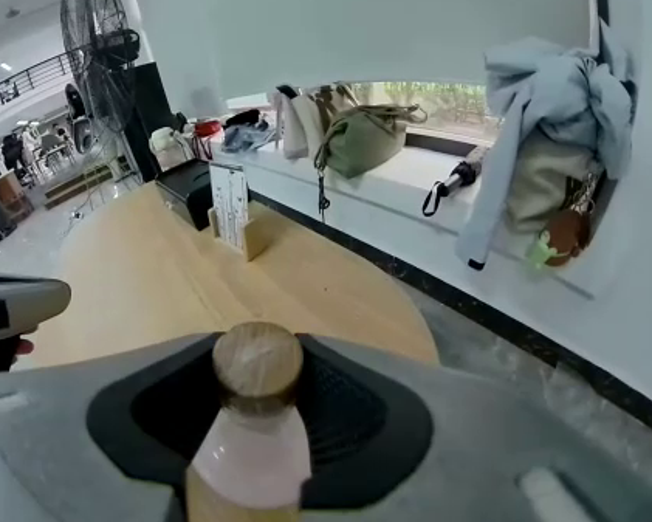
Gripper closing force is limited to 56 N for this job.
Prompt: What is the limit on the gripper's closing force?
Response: The gripper's closing force is limited to 56 N.

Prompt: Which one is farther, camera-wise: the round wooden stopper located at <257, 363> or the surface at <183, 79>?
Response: surface at <183, 79>

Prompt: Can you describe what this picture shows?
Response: A wrist or gripper camera looks past a round wooden-topped object towards a curved wooden table, with bags and clothing along a white window ledge and a large fan in the background.

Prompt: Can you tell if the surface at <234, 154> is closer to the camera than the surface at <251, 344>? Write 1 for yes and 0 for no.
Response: 0

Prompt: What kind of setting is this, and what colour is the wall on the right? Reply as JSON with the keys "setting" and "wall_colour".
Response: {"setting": "indoor room", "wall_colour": "white"}

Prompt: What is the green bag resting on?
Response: The white window ledge

